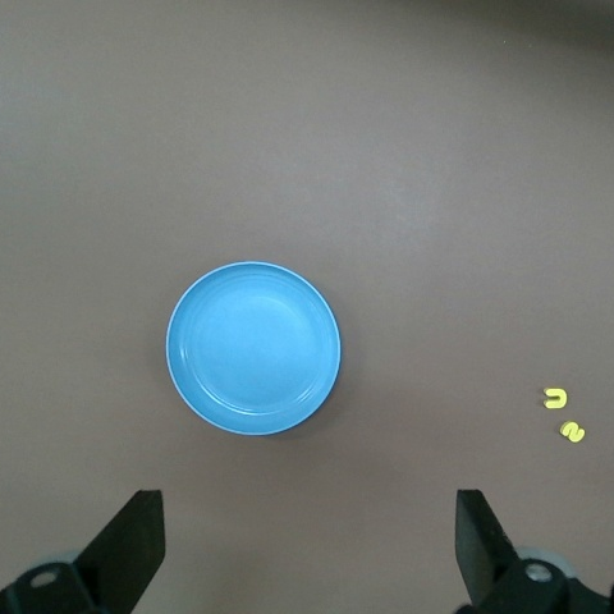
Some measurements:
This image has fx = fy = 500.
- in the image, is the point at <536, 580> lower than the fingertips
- Yes.
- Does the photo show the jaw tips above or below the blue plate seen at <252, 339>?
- Below.
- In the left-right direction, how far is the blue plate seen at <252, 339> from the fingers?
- Left: 9.6 centimetres.
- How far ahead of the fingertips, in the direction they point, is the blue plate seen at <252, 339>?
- ~41.6 centimetres.
